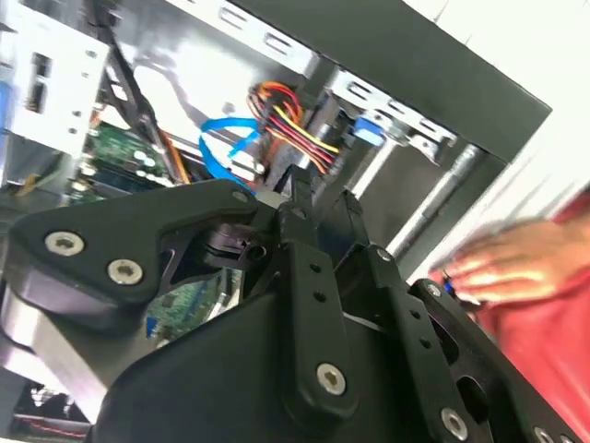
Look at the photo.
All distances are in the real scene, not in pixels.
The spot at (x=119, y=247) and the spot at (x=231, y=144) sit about 31 centimetres from each other.
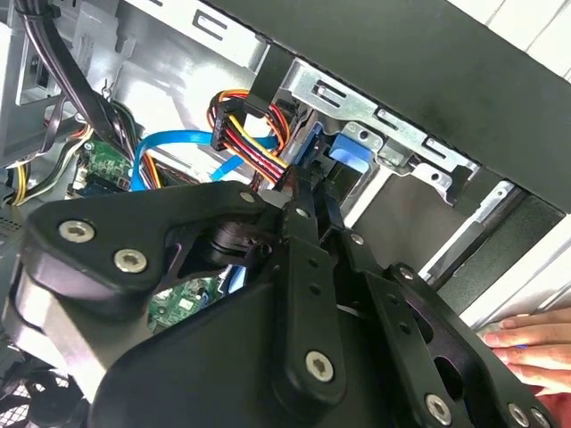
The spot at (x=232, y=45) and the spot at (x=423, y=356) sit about 11 centimetres from each other.
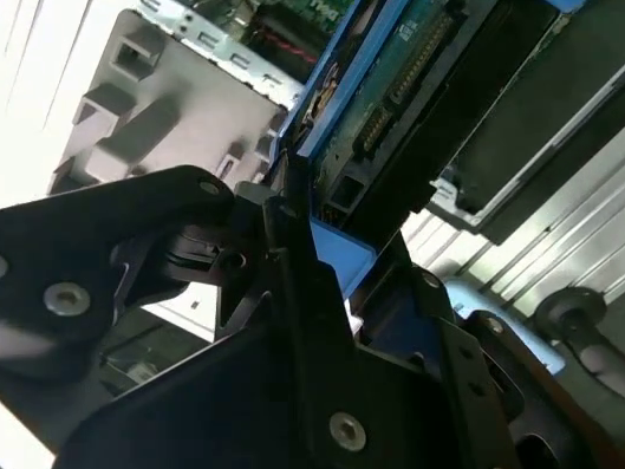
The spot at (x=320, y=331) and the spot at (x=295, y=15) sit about 33 centimetres from each other.
